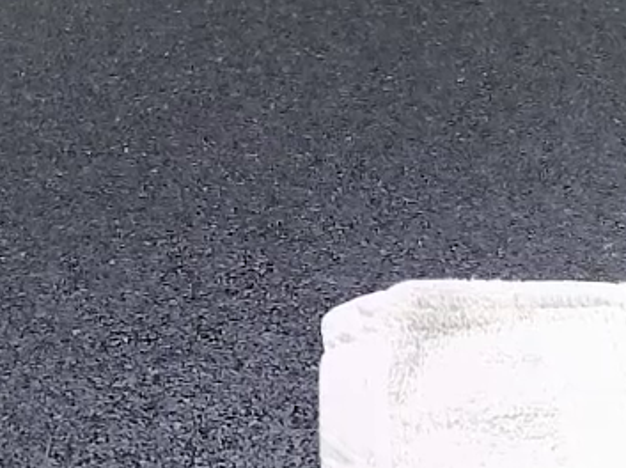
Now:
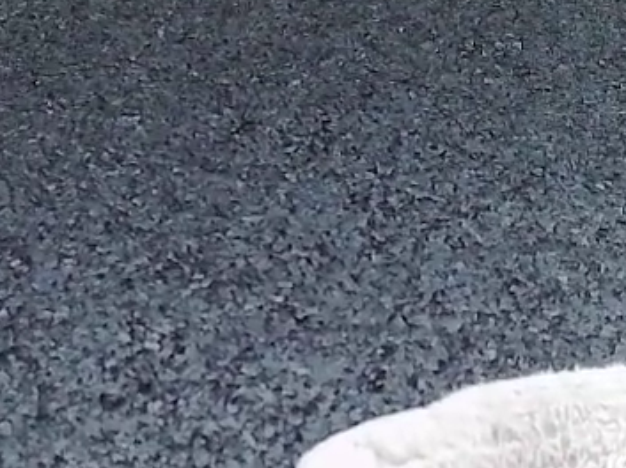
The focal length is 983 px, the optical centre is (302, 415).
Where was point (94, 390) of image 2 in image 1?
[221, 282]
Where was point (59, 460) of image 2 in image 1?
[199, 313]
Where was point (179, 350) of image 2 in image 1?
[268, 266]
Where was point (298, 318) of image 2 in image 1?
[332, 254]
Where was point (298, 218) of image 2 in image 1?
[338, 207]
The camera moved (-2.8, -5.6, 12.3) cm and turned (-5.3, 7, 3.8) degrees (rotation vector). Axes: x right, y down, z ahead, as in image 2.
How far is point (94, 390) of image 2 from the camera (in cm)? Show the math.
Same point in image 1: (221, 282)
Lens distortion: small
Corrected for the turn = (221, 282) rotated by (5.3, -7, -3.8) degrees = (84, 195)
Shift in y = 195 - 390 = -195 px
Pixels from centre = 195 - 415 = -220 px
Depth = (focal length * move down - pixels from centre * move ahead) / shift = (983 * (-5.6) - (-220) * 12.3) / (-195) = (-5504.8 - (-2706)) / (-195) = -2798.8 / (-195) = 14.4 cm
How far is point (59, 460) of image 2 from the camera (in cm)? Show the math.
Same point in image 1: (199, 313)
Lens distortion: too large to triangulate
Depth by eye: about 13.7 cm
